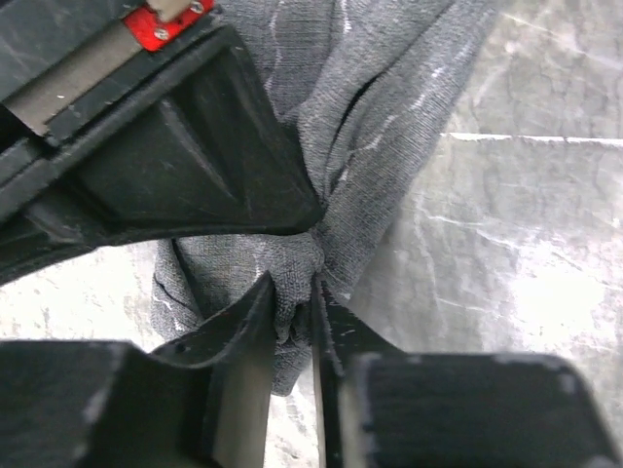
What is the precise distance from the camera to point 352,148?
15.1 cm

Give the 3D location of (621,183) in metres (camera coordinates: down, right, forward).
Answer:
(-0.019, 0.111, 0.134)

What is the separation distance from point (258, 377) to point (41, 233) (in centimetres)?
6.5

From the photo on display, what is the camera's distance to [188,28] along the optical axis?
8.8cm

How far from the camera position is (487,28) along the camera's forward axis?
0.142 meters

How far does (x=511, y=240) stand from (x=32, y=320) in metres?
0.270

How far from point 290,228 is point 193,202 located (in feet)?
0.125

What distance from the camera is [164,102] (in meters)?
0.093

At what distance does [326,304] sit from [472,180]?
0.084m

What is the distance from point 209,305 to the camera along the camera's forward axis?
170 mm

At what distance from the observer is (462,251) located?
0.153 metres

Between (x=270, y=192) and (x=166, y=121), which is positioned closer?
(x=166, y=121)

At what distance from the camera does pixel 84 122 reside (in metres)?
0.084

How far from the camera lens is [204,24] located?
9.0 centimetres

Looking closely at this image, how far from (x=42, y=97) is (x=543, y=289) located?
0.167 m

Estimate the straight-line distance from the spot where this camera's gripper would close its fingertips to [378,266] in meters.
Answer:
0.038

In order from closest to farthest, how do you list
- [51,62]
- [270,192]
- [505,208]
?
[51,62] → [270,192] → [505,208]

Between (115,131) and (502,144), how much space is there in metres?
0.133

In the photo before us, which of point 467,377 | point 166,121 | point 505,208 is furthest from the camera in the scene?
point 505,208

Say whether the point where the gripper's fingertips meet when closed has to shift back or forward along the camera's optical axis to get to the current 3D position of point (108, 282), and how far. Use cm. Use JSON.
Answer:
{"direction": "forward", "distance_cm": 6.3}

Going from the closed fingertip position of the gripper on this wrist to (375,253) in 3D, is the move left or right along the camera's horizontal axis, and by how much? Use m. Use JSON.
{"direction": "right", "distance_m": 0.034}

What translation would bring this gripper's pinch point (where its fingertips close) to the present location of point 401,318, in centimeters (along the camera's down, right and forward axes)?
(1.7, 4.5, 1.4)

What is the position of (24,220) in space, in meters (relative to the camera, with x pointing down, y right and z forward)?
(-0.004, -0.066, 0.088)

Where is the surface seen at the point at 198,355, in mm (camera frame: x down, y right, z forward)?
(22, -21, 71)

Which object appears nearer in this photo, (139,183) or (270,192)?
(139,183)

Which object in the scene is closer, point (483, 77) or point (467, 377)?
point (467, 377)

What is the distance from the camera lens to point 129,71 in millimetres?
85
